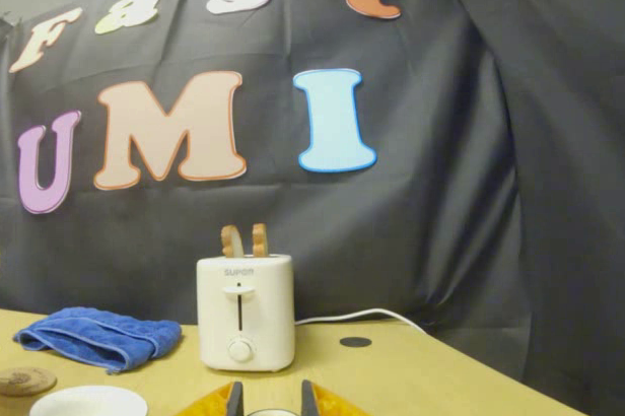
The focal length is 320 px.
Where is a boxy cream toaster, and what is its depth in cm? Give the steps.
Location: (246, 283)
Opposite edges: (197, 297), (292, 297)
Apparent size = 292 - 197 = 95 px
Physical size: about 12.4 cm
Depth = focal length * physical size / apparent size = 320 * 12.4 / 95 = 41.8 cm
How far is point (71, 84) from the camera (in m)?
0.688
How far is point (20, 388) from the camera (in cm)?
26.4
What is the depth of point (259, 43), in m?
0.679
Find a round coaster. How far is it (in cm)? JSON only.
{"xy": [19, 382], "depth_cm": 28.0}
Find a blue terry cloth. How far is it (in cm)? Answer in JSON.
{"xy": [106, 339], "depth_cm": 41.8}
